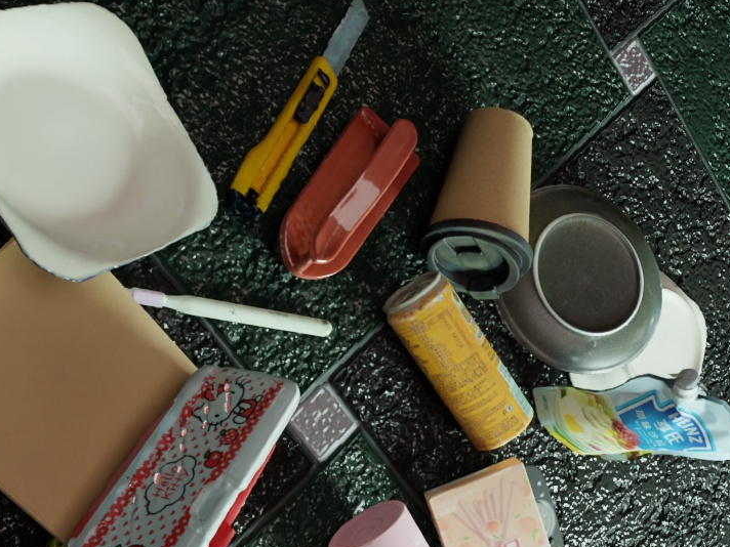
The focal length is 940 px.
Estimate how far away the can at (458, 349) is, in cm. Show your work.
Edge pixels: (403, 285), (510, 441)
True size across the view ≈ 15.3 cm
Size in pixels = √((510 − 403)² + (441 − 285)²) = 189 px
Depth = focal length × true size / size in pixels = 940 × 15.3 / 189 = 76.1 cm
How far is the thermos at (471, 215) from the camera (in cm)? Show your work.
Edge pixels: (481, 107), (480, 300)
True size across the view ≈ 15.9 cm
Size in pixels = √((481 − 480)² + (300 − 107)²) = 193 px
Depth = focal length × true size / size in pixels = 940 × 15.9 / 193 = 77.4 cm
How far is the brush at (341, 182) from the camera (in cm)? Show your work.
Edge pixels: (405, 119), (294, 276)
True size across the view ≈ 14.4 cm
Size in pixels = √((405 − 294)² + (276 − 119)²) = 192 px
Depth = focal length × true size / size in pixels = 940 × 14.4 / 192 = 70.5 cm
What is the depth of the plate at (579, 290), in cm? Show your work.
Edge pixels: (579, 186), (579, 373)
True size across the view ≈ 16.8 cm
Size in pixels = 373 − 186 = 187 px
Depth = focal length × true size / size in pixels = 940 × 16.8 / 187 = 84.4 cm
